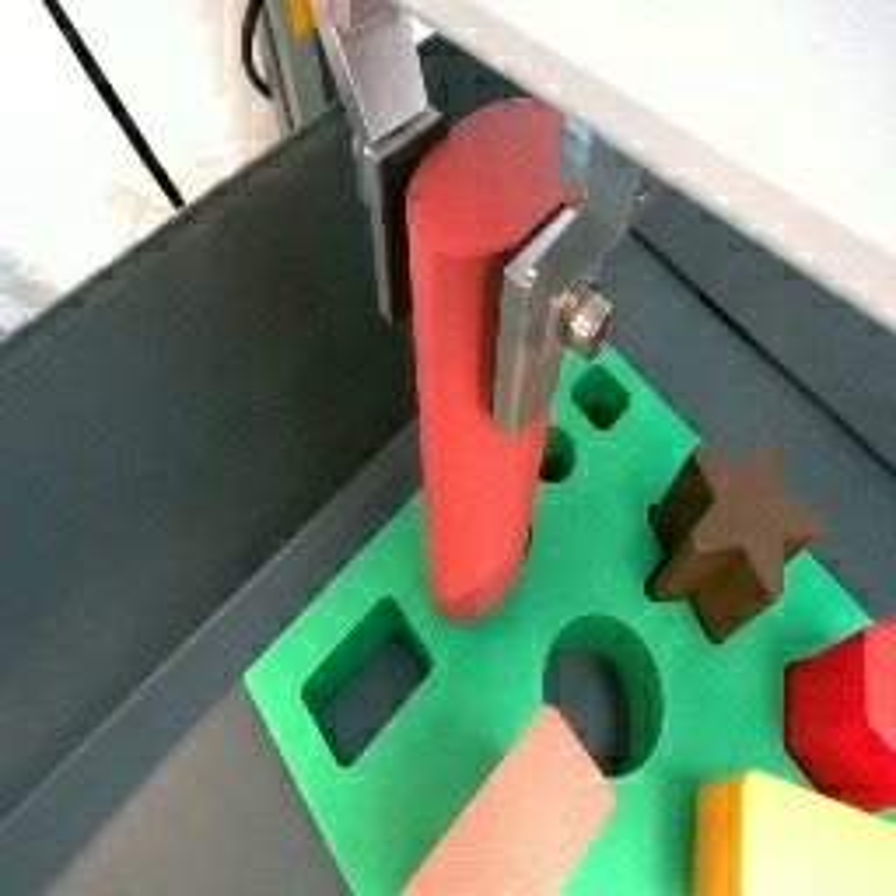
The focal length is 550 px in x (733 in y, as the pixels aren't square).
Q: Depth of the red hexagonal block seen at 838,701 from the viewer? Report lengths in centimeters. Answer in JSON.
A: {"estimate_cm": 20.4}
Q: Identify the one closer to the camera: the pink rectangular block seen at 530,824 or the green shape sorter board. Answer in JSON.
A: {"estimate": "pink rectangular block"}
